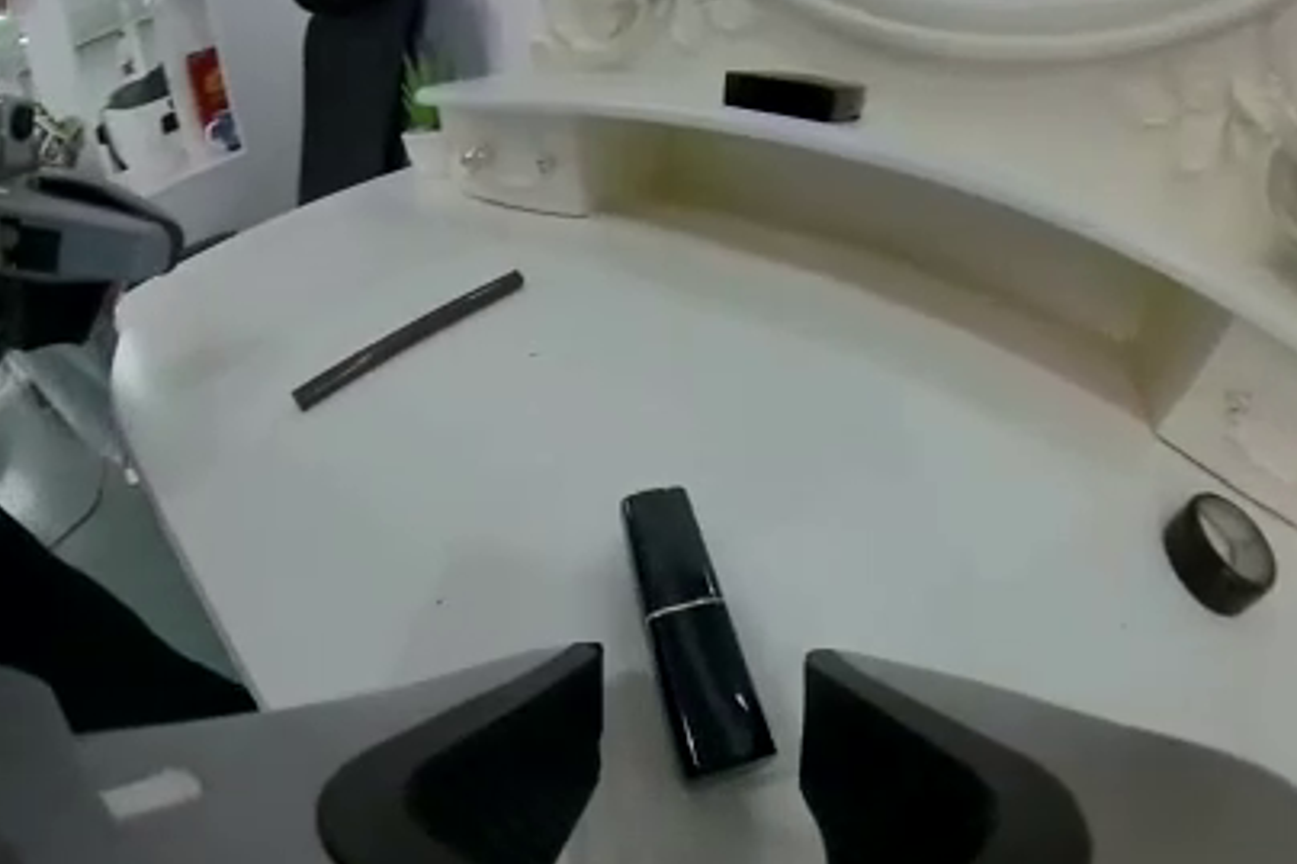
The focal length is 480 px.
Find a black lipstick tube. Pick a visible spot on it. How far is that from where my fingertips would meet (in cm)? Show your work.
Where the fingertips would meet: at (683, 647), depth ≈ 10.7 cm
Black lipstick tube: at (707, 688), depth ≈ 10.0 cm
Ahead = object depth − fingertip depth = 10.0 − 10.7 = -0.7 cm
Right of the fingertips ≈ 0.6 cm
Down from the fingertips ≈ 0.7 cm
Total distance = √(ahead² + right² + down²) = √((-0.7)² + 0.6² + 0.7²) = 1.2 cm
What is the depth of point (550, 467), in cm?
16.4
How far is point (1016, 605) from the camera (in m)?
0.134
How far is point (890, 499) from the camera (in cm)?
16.3
